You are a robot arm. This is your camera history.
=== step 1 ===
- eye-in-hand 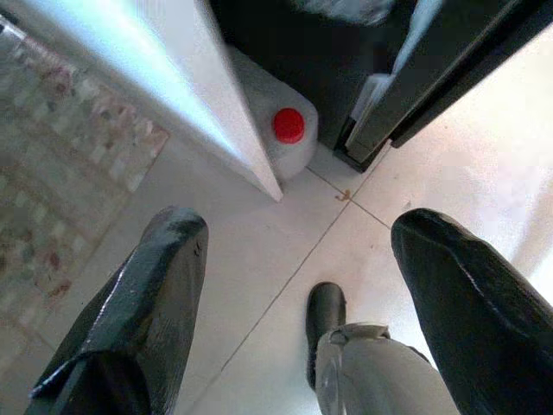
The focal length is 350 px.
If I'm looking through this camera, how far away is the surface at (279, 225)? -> Looks like 67.3 centimetres.
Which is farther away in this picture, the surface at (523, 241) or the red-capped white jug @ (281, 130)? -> the surface at (523, 241)
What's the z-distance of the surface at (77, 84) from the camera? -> Roughly 73.7 centimetres.
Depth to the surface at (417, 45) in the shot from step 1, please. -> It's 24.4 centimetres away.
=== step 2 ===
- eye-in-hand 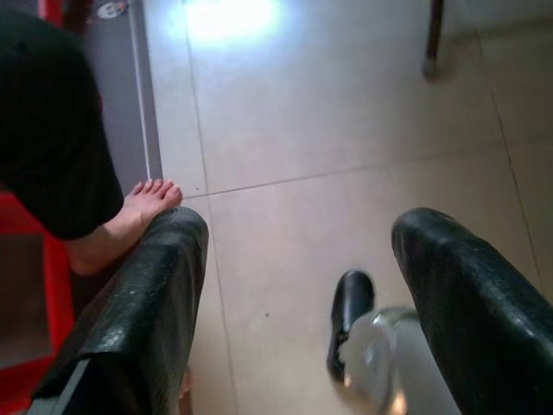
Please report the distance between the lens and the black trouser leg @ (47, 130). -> 34.6 centimetres from the camera.
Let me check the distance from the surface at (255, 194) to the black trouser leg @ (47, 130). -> Around 39.5 centimetres, point to point.
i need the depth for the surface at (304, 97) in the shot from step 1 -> About 46.4 centimetres from the camera.
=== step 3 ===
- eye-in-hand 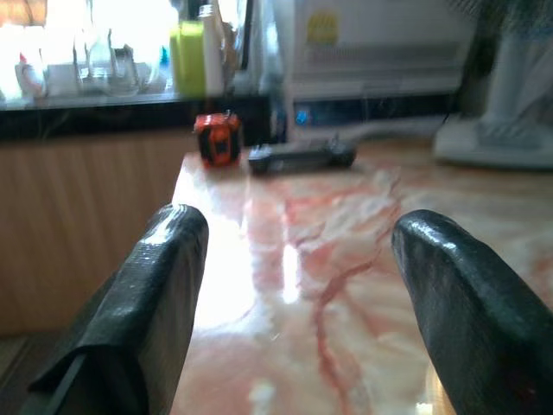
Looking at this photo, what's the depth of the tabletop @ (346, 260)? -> Its depth is about 34.8 centimetres.
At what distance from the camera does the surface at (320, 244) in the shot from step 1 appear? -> It's roughly 66.7 centimetres from the lens.
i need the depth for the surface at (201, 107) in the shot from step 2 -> The surface at (201, 107) in the shot from step 2 sits about 73.4 centimetres away.
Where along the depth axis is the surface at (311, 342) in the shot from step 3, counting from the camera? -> 24.6 centimetres, roughly.
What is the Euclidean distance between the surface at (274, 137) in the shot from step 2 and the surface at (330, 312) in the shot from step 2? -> Roughly 35.3 centimetres.
